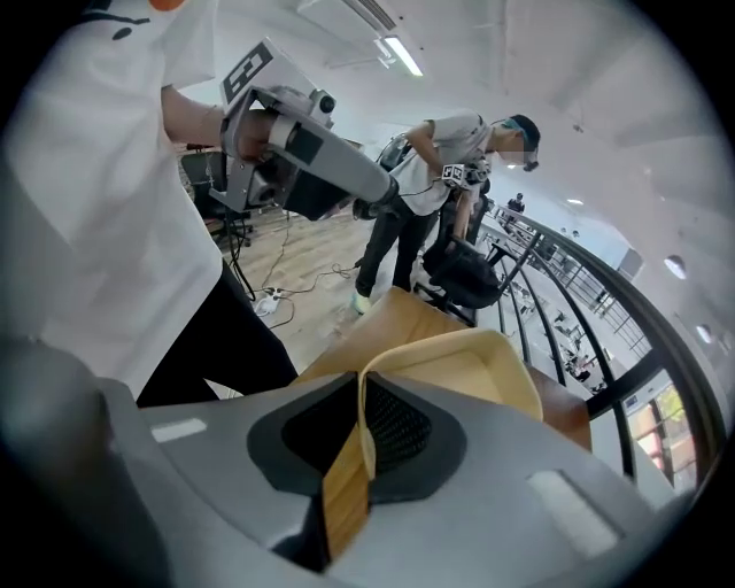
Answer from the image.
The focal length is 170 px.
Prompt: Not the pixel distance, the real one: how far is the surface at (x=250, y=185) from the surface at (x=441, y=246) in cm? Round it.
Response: 118 cm

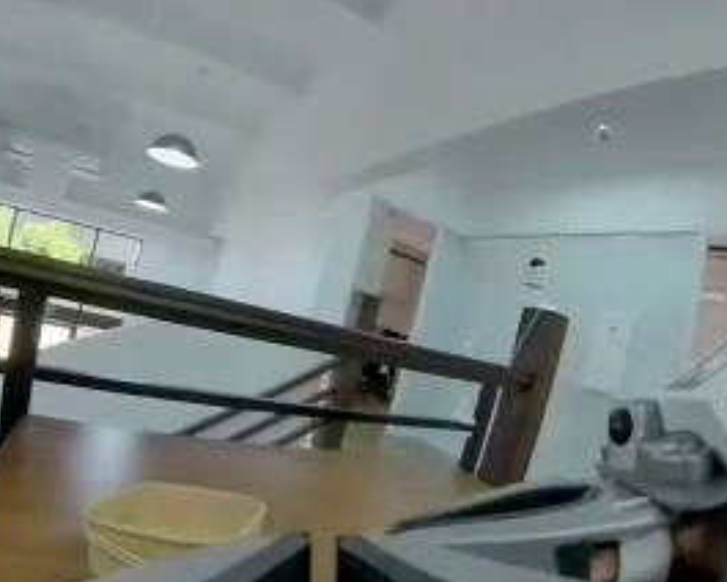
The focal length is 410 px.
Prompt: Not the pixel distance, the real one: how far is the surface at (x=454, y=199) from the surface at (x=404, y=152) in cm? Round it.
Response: 183 cm

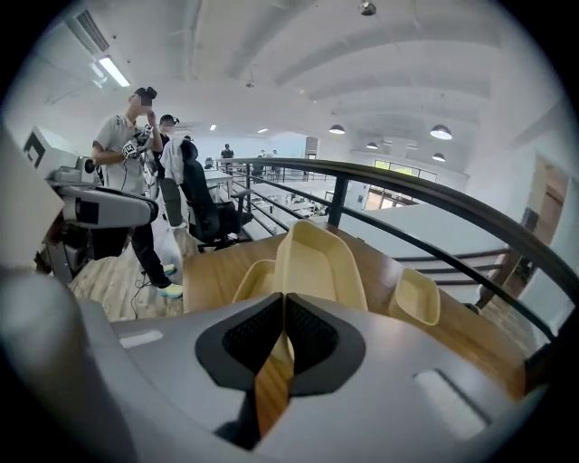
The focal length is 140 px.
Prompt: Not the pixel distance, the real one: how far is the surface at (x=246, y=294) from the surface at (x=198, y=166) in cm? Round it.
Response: 98 cm

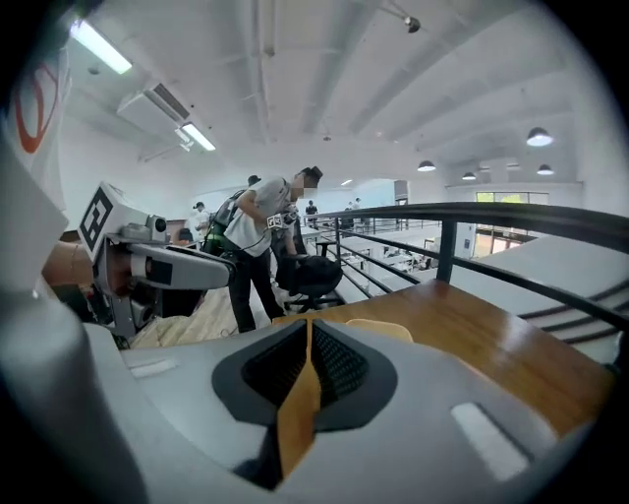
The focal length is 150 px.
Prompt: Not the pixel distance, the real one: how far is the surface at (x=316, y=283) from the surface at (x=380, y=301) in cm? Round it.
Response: 84 cm

